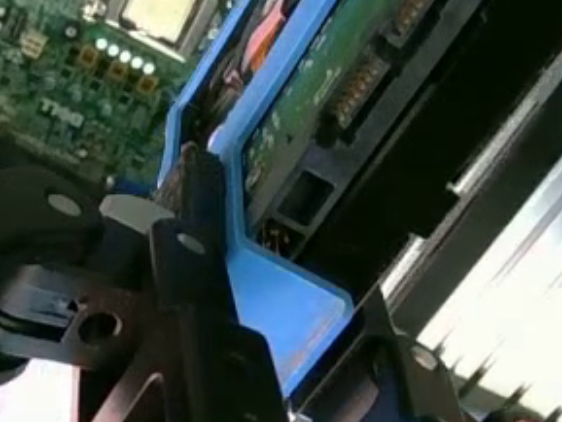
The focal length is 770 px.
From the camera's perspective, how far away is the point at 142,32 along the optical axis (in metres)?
0.43

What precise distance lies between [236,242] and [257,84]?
4.4cm

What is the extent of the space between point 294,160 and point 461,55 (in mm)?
32

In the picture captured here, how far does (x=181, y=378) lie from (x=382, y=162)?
63mm

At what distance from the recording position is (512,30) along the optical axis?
12.8 cm

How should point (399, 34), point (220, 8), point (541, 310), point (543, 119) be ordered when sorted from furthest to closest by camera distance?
point (541, 310), point (220, 8), point (543, 119), point (399, 34)

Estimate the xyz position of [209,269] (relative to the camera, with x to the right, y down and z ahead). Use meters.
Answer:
(-0.011, 0.009, 0.115)

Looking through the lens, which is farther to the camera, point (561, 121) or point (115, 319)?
point (561, 121)

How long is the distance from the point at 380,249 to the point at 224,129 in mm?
48

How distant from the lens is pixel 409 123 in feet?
0.44

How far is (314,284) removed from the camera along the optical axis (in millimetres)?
134

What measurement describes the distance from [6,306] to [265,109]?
76 mm

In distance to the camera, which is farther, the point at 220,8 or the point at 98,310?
the point at 220,8

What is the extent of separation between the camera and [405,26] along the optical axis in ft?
0.42

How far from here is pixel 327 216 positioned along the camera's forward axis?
140 mm

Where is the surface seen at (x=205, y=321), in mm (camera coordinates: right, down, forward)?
(-10, 14, 97)

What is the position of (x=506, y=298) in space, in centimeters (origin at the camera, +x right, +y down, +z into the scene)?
(15.9, 6.3, 56.0)

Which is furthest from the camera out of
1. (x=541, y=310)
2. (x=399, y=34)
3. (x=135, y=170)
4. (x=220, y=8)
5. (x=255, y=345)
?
(x=541, y=310)

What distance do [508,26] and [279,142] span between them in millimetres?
45

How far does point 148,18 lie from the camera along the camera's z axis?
432 mm

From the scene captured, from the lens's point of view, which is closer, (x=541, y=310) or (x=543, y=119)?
(x=543, y=119)

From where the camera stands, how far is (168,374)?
91mm

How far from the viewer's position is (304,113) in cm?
14.3
